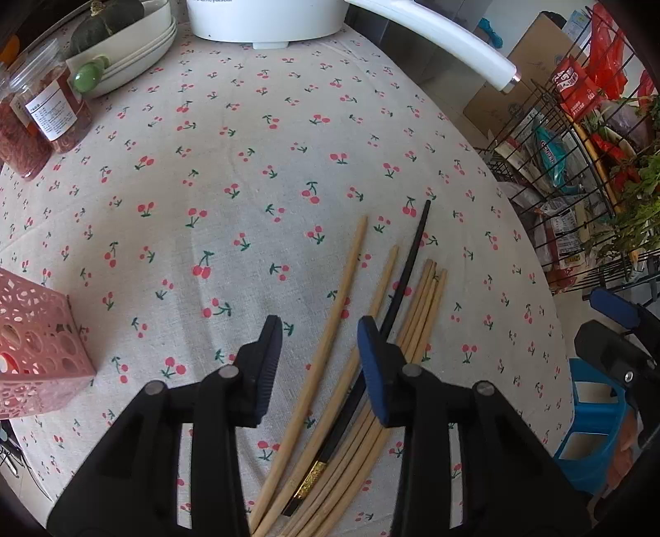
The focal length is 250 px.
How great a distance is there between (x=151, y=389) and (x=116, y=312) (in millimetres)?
98

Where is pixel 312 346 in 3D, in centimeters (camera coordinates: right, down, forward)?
(-0.3, 5.0, 14.1)

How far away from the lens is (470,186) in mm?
203

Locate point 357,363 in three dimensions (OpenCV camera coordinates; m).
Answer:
(0.023, 0.061, 0.140)

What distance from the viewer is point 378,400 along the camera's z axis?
0.07 m

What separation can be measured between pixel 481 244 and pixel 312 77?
0.23m

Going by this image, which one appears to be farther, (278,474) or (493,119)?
(493,119)

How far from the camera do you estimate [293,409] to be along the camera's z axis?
5.02 inches

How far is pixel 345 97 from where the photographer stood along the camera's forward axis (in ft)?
0.69

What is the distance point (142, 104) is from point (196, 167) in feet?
0.40

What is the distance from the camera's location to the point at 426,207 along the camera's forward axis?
0.18 metres

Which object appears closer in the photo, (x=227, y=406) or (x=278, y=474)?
(x=227, y=406)

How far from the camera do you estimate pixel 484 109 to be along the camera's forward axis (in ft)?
2.22

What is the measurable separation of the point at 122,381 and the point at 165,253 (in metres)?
0.09

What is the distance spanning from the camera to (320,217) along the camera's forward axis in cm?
16.7

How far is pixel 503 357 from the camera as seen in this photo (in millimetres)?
155

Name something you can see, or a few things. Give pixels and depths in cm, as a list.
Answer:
- bench (247, 174): 16.8 cm

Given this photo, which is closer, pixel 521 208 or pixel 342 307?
pixel 342 307
